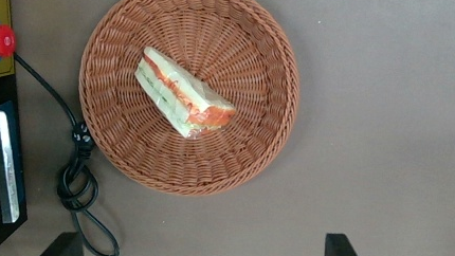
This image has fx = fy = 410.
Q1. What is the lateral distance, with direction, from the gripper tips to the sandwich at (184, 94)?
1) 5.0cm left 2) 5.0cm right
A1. 1)

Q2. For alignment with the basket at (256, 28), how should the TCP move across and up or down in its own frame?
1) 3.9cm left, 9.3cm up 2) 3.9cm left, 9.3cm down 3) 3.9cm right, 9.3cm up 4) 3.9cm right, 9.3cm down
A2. 3)

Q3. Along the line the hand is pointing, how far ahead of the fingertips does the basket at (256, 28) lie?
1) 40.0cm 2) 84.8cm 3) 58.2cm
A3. 1)

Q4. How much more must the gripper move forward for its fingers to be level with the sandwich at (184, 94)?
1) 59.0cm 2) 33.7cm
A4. 2)

